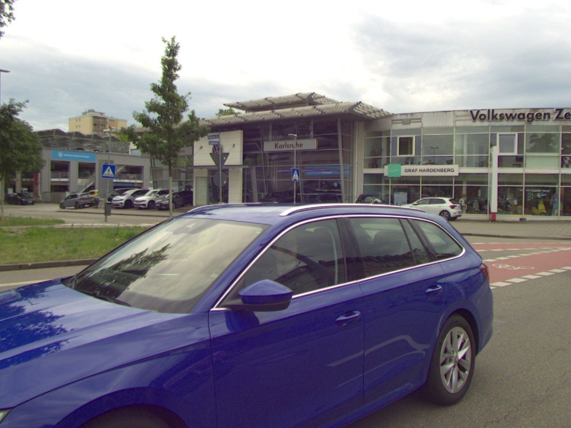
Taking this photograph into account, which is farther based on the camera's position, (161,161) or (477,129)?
(477,129)

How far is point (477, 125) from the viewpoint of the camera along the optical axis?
113ft

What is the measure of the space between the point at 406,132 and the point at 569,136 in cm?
1295

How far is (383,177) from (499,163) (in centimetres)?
856

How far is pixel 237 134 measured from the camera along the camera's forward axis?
39.0m

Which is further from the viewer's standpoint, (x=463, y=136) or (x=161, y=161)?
(x=463, y=136)

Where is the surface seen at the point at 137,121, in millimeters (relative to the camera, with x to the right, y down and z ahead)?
(-5107, -3055, 16198)

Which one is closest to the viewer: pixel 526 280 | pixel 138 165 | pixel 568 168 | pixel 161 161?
pixel 526 280

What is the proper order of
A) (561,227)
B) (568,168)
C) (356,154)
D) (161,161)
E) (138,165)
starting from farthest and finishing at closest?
(138,165) → (356,154) → (568,168) → (561,227) → (161,161)

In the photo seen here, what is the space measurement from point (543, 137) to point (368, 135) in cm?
1215

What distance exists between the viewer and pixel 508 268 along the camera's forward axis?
36.8ft

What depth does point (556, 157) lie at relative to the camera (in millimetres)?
33014

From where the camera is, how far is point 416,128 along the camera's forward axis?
36.2m

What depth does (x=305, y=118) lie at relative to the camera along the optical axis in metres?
36.7

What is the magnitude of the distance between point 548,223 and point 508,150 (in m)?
10.1

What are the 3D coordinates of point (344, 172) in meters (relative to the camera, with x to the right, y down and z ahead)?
(4.33, -2.98, 36.20)

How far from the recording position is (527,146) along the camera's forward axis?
119ft

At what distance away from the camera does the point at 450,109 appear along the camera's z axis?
112ft

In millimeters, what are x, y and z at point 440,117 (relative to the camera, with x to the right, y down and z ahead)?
(10758, -6479, 34313)

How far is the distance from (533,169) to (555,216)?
3252 millimetres

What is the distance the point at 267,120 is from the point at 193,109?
800 inches

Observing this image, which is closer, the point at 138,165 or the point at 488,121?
the point at 488,121

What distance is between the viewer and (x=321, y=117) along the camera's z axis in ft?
118
